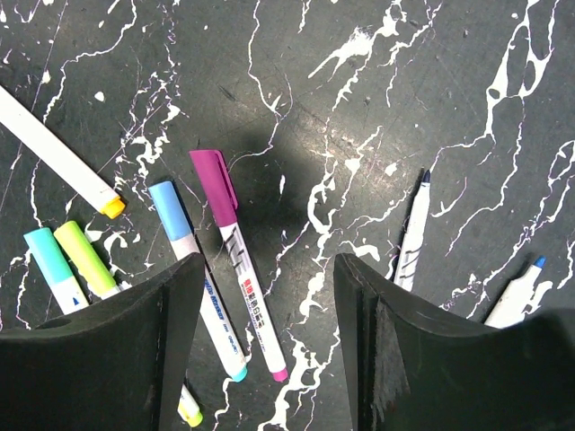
Input: In the picture, if the green cap at [70, 237] slid a little to the left, would the sideways gap between the green cap at [70, 237] and the blue cap at [168, 206] widen?
Output: yes
Input: Should I tell a person facing the camera to turn to their right from the green cap at [70, 237] to find the blue cap at [168, 206]?
Output: no
Input: Which side border of the image, left or right, has less space between it and the light-blue cap at [42, 244]?
Output: left
